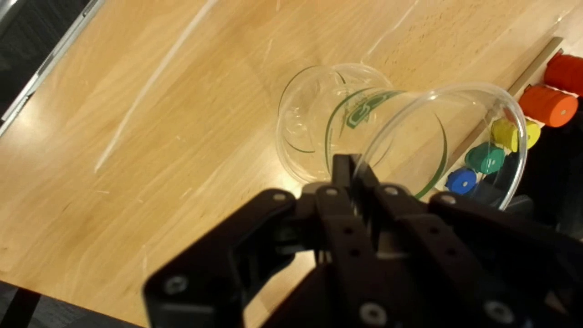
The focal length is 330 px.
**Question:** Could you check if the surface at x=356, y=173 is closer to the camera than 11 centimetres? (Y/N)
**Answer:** N

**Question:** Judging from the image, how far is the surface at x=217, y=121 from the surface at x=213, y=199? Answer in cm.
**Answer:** about 9 centimetres

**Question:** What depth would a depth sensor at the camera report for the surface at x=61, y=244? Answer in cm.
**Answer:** about 34 centimetres

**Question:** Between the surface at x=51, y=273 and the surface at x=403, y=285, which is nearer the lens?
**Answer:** the surface at x=403, y=285

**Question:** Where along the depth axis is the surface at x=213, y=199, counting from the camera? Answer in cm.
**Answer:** about 36 centimetres

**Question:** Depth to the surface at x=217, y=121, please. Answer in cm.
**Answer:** about 32 centimetres

